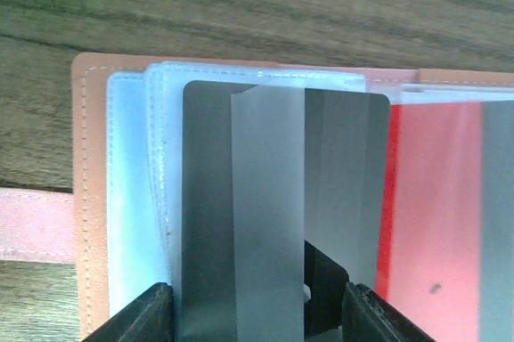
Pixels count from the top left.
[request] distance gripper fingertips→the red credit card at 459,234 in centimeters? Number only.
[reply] 6
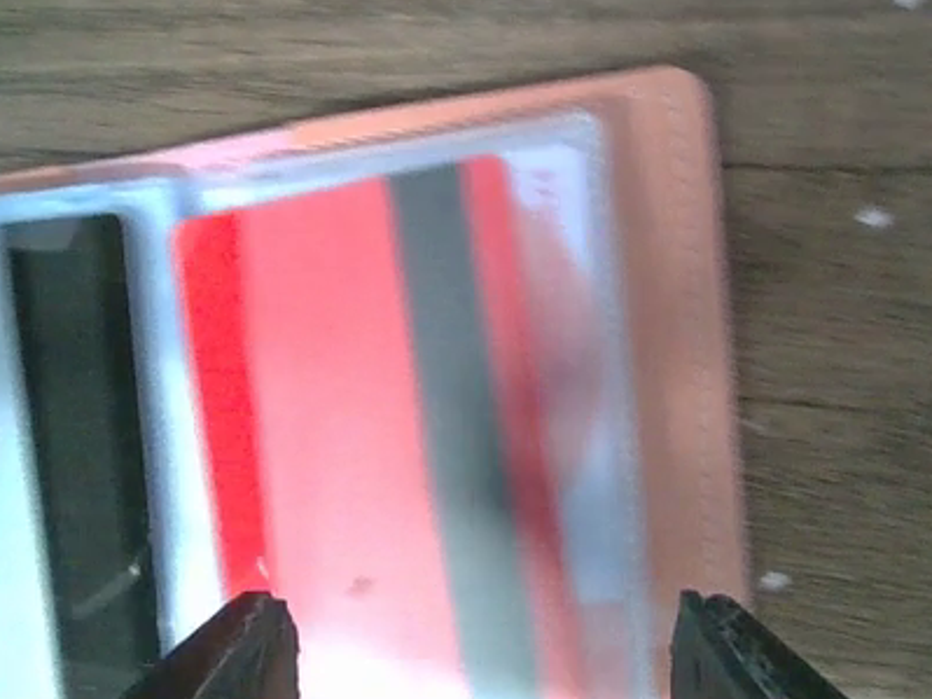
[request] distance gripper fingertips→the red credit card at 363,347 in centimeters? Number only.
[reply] 5
